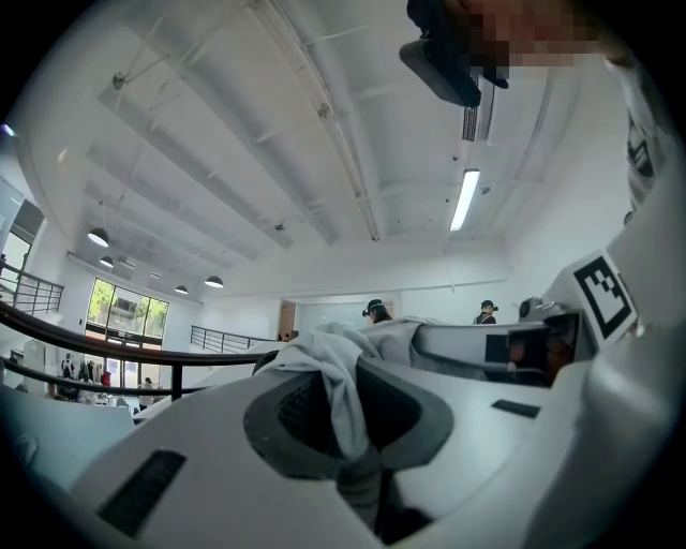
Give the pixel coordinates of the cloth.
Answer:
(340, 402)

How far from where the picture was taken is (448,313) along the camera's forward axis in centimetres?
279.0

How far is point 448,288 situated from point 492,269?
111.1 centimetres

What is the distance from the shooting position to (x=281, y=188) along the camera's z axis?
2.40 m

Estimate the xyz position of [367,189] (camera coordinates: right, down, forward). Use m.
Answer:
(0.396, -1.381, 2.324)

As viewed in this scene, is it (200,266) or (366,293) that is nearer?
(366,293)

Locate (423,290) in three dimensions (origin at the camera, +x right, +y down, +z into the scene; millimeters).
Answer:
(1661, 254, 3058)

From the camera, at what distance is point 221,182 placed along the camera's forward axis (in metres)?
2.36

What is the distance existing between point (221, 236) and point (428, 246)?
527.4 centimetres

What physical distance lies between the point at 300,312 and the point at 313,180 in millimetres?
4723

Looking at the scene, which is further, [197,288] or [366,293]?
[197,288]

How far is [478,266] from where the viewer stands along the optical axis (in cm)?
277.4

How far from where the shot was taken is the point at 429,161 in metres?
1.84

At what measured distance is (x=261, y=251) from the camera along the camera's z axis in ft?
15.73

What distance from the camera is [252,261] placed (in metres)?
5.01

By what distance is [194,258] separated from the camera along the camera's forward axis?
4.32 m

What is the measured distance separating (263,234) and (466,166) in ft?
14.52

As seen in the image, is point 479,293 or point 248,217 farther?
point 248,217
